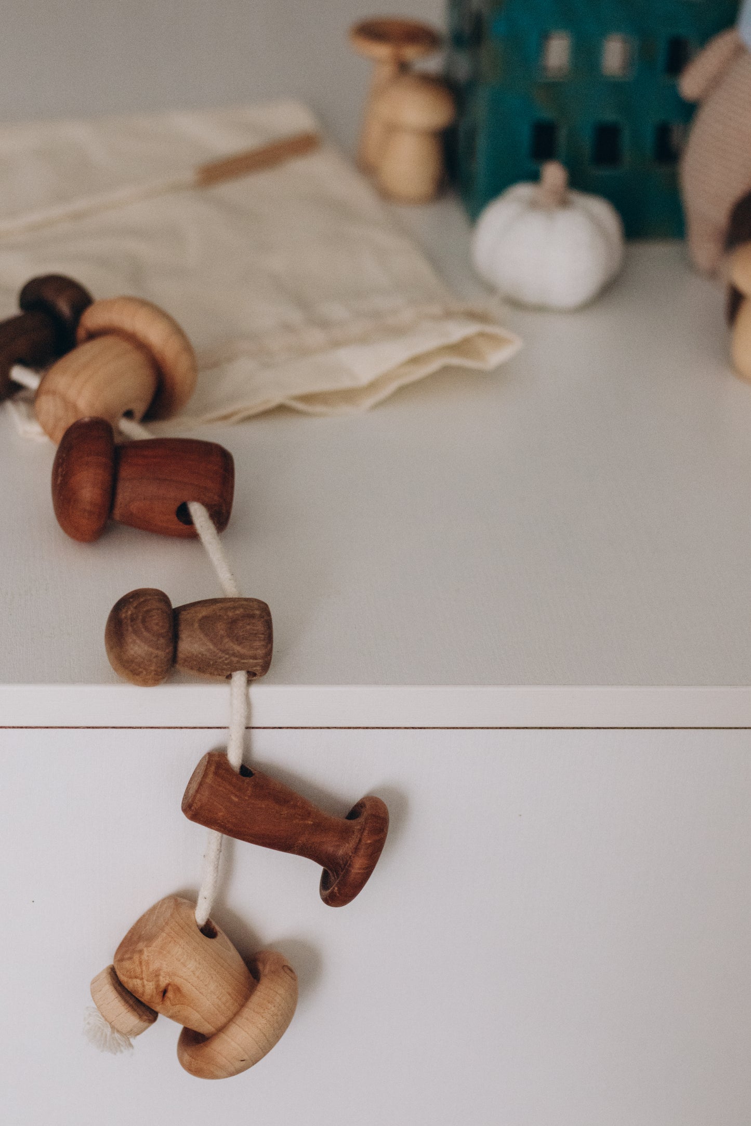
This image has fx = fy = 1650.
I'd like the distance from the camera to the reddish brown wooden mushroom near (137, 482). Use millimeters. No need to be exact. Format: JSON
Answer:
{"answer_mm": 493}
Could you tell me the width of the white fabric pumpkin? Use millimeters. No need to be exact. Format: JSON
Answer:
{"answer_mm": 61}
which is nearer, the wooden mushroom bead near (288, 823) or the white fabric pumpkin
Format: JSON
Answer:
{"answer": "wooden mushroom bead"}
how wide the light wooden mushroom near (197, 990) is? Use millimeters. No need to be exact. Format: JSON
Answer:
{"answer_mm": 39}
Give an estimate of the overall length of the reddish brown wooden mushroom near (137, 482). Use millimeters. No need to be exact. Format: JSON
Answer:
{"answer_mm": 54}
